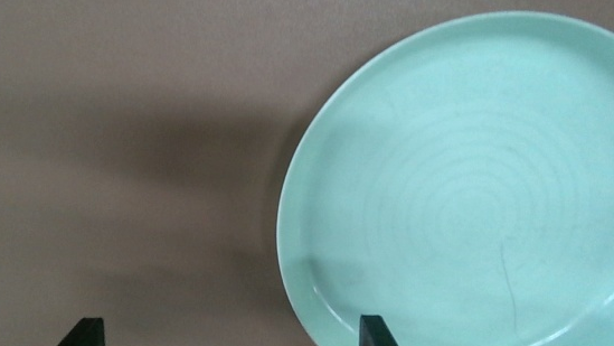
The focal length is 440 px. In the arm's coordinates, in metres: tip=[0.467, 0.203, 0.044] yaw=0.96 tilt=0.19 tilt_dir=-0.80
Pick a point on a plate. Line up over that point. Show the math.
Plate: pixel (446, 206)
Where the gripper would land: (241, 263)
Gap right in the picture ≈ 0.096 m
Gap up in the picture ≈ 0.028 m
Picture right, in the arm's axes = (cos(yaw), sin(yaw)) = (cos(0.96), sin(0.96)) = (0.574, 0.819)
Picture up, in the arm's axes = (-sin(yaw), cos(yaw)) = (-0.819, 0.574)
Move = gap right × picture right + gap up × picture up = 0.096 × (0.574, 0.819) + 0.028 × (-0.819, 0.574) = (0.032, 0.095) m
Goal = tip + move = (0.467, 0.203) + (0.032, 0.095) = (0.499, 0.298) m
Distance to move = √(0.032² + 0.095²) = 0.100 m
Lined up before moving (within 0.02 m)? 0.100 ≥ 0.02, so no
